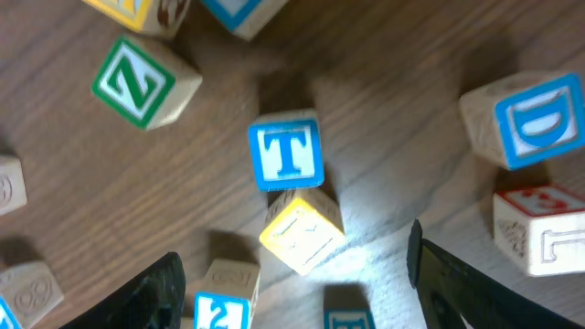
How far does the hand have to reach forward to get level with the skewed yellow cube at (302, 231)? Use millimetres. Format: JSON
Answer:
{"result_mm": 41}
